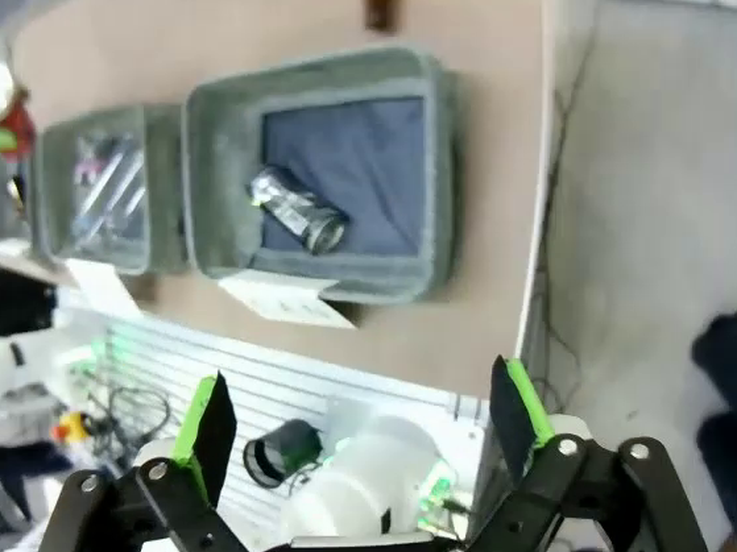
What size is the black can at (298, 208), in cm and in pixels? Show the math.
True span ≈ 12.1 cm
Edges: (258, 174), (338, 243)
Span in pixels = √((338 − 258)² + (243 − 174)²) = 106 px
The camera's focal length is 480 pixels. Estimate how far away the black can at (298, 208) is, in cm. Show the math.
Distance from the camera = focal length × true span / span in pixels = 480 × 12.1 / 106 = 54.8 cm
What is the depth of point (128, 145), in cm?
66.7
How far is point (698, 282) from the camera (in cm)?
100.7
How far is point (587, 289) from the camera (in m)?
1.156
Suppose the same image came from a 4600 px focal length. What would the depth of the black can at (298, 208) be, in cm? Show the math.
Distance from the camera = focal length × true span / span in pixels = 4600 × 12.1 / 106 = 525.1 cm
